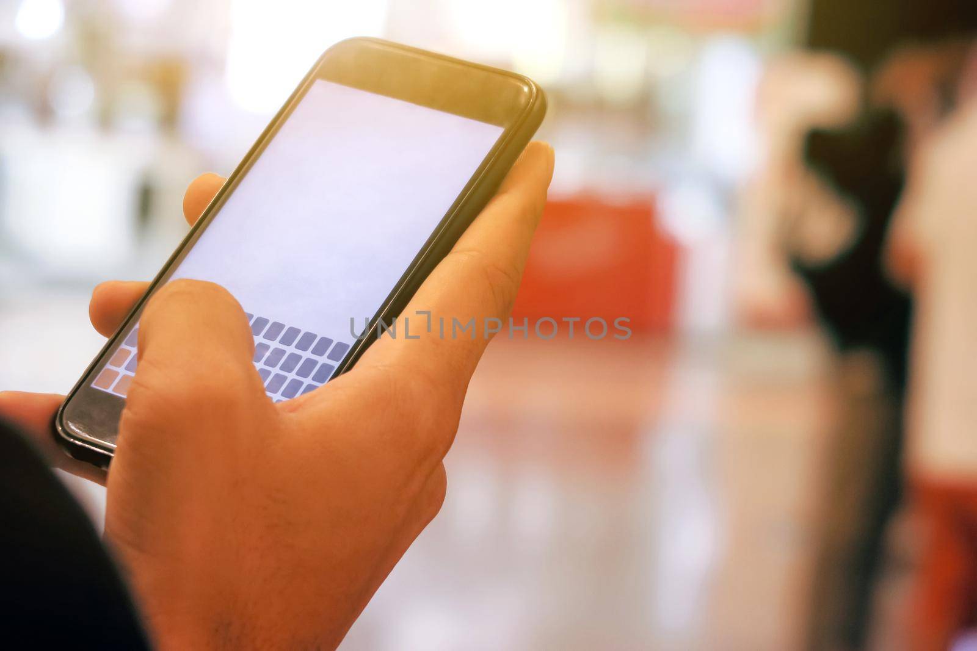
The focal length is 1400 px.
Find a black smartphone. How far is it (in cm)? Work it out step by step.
Location: (332, 218)
Endpoints: (71, 452), (496, 69)
Size in pixels = √((496 - 71)² + (452 - 69)²) = 572 px
Physical size ≈ 14.6 cm
Distance from the camera = focal length · physical size / size in pixels = 1400 · 14.6 / 572 = 35.7 cm
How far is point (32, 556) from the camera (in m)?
0.196
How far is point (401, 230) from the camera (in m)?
0.350
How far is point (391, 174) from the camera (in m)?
0.359
